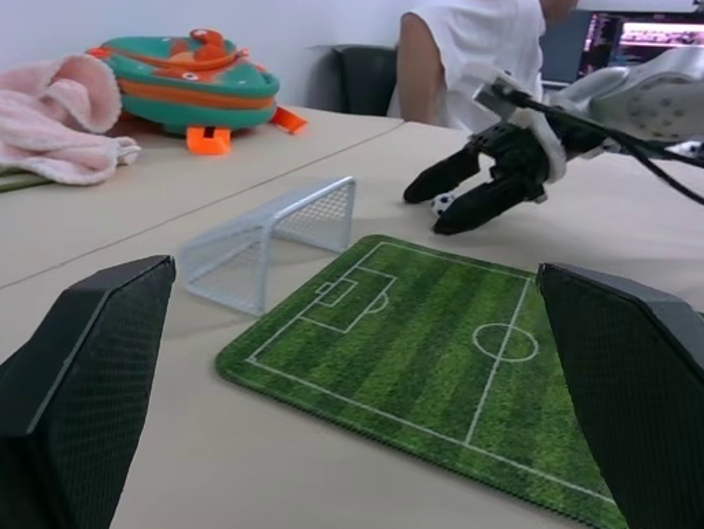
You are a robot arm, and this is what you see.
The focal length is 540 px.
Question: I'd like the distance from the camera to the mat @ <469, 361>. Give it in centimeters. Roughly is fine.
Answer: 27

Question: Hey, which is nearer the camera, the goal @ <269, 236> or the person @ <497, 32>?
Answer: goal

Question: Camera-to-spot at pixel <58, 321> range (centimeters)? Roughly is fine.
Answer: 7

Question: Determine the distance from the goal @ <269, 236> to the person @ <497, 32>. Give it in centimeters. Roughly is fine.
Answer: 96

